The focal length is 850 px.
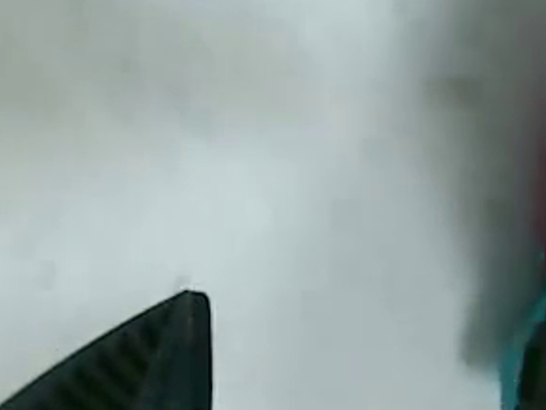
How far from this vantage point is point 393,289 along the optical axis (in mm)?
185

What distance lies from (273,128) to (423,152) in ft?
0.110

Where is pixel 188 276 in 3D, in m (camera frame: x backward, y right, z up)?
(-0.175, -0.017, -0.015)

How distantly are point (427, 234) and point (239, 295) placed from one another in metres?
0.043

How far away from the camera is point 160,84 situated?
17.2 centimetres

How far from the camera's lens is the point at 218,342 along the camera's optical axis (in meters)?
0.177

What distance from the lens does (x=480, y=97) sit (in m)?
0.187

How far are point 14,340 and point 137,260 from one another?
1.12 inches

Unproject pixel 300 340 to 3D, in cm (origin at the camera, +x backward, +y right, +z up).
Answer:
(-18.1, 0.6, -2.9)

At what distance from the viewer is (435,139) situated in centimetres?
18.5

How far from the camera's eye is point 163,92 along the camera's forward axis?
17.2 cm

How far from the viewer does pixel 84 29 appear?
0.553ft

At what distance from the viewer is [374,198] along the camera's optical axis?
18.3 centimetres

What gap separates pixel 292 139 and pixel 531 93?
0.055 meters

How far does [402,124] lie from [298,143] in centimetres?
2.3

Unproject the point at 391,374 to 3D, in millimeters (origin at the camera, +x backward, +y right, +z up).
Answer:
(-186, 26, -37)

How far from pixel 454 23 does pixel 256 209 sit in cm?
5.9

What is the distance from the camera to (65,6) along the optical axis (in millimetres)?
167
